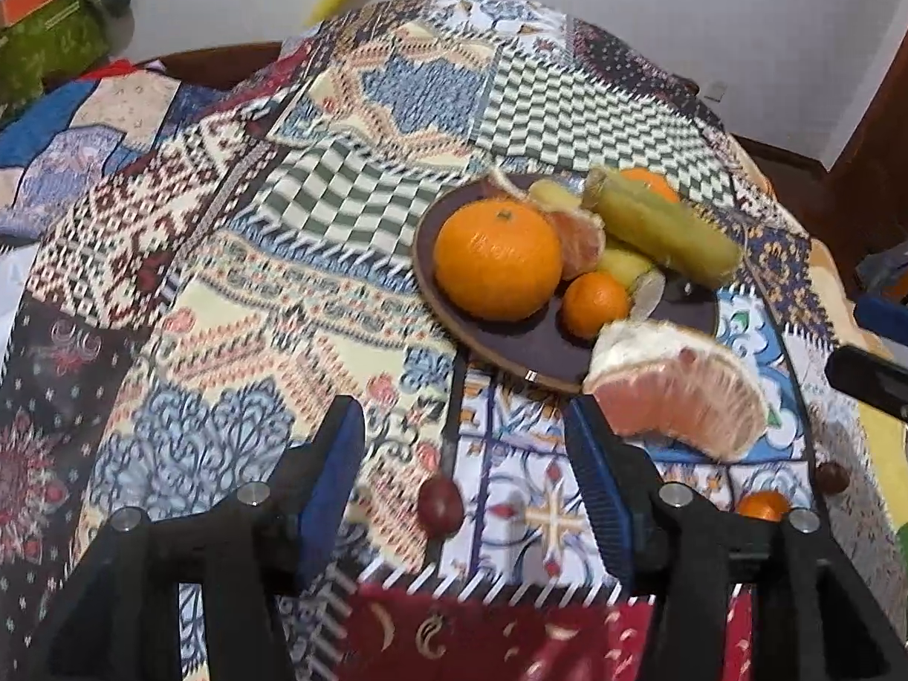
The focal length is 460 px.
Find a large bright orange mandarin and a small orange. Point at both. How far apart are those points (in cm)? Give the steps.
Large bright orange mandarin: at (496, 255), depth: about 21.2 cm
Small orange: at (596, 298), depth: about 22.4 cm
Gap across the image: about 5.5 cm
Depth gap = 22.4 - 21.2 = 1.2 cm
Total distance = sqrt(gap across the image^2 + depth gap^2) = sqrt(5.5^2 + 1.2^2) = 5.6 cm
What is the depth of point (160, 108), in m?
0.63
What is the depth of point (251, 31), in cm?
115.9
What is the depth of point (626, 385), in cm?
18.6
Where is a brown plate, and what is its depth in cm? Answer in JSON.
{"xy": [533, 349], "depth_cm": 22.9}
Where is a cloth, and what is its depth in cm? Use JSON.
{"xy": [228, 285], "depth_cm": 21.4}
